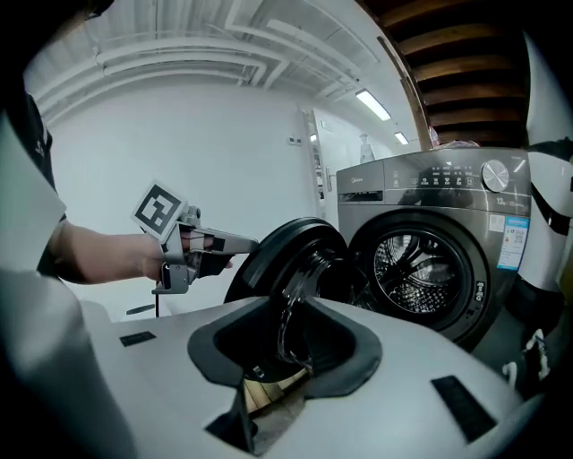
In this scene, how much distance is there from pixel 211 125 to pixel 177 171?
55.2 cm

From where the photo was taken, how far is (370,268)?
1.575 feet

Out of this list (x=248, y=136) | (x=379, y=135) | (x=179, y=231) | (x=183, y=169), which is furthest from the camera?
(x=379, y=135)

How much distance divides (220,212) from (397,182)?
1289 mm

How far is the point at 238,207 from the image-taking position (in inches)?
50.10

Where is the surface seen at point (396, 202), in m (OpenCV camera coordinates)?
(0.293, -0.079, 0.308)

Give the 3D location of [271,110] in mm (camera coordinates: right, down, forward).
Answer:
(-199, -1420, 1282)

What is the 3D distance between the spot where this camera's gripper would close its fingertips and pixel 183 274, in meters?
0.16

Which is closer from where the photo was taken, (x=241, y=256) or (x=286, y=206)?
(x=241, y=256)

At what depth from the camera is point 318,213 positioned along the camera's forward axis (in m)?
1.81

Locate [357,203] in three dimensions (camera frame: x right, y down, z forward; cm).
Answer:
(23.7, -9.3, 43.0)

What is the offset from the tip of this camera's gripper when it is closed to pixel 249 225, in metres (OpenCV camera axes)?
(-0.393, -0.109, 1.243)

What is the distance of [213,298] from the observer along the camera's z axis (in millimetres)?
1131

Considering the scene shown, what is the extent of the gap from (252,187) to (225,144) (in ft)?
1.67

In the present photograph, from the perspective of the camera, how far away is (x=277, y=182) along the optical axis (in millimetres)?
1459

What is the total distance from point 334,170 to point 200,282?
82.24 inches

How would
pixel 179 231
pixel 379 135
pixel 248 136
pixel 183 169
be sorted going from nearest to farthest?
pixel 179 231
pixel 183 169
pixel 248 136
pixel 379 135

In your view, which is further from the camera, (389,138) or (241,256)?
(389,138)

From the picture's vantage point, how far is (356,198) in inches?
16.87

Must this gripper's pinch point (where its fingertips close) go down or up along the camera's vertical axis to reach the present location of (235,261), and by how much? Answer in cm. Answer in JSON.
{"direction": "down", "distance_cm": 23.7}

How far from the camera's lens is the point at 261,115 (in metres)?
1.24

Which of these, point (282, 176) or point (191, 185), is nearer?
point (191, 185)

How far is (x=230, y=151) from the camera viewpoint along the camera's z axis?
1153 millimetres

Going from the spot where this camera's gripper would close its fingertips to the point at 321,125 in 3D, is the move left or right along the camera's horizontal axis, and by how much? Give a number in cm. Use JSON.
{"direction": "right", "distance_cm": 46.5}

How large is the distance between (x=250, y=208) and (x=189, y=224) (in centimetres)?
122.3

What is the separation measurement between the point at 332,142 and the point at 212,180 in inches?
66.32

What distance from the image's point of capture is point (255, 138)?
4.119ft
